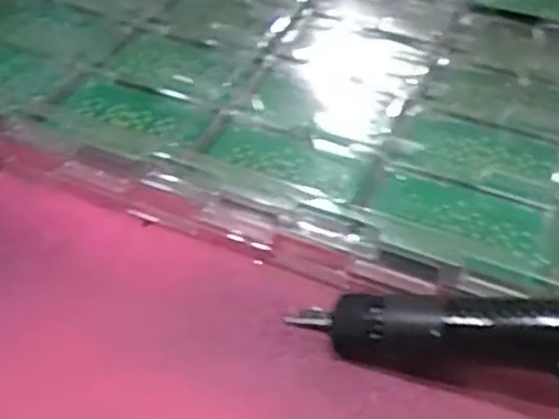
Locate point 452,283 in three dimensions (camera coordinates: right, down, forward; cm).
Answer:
(9.6, 4.1, 42.1)

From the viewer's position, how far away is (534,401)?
402 mm

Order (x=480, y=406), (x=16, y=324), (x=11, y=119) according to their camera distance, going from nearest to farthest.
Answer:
(x=480, y=406) → (x=16, y=324) → (x=11, y=119)

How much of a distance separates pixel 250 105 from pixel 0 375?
229mm

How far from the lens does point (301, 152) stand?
500 mm

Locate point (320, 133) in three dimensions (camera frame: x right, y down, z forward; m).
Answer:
(0.028, -0.052, 0.510)

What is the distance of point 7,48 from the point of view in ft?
1.94

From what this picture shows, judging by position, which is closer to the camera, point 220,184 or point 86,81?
point 220,184

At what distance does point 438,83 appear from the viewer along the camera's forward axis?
555mm

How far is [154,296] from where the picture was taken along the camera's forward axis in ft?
1.46

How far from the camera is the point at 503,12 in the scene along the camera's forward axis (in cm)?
62.4

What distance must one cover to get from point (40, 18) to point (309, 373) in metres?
0.38

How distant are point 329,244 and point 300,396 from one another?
92 millimetres

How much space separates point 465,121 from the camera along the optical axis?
52.9cm

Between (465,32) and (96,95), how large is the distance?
29.1 cm

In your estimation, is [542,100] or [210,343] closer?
[210,343]

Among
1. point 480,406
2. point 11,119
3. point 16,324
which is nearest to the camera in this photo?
point 480,406

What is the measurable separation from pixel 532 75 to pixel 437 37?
8.0 cm

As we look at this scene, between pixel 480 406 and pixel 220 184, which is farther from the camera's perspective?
pixel 220 184

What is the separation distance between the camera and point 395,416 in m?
0.40

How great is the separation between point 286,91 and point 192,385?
0.754 ft

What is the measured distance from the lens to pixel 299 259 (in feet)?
1.50

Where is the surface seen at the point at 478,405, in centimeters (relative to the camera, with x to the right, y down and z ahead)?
(10.5, 10.3, 40.3)
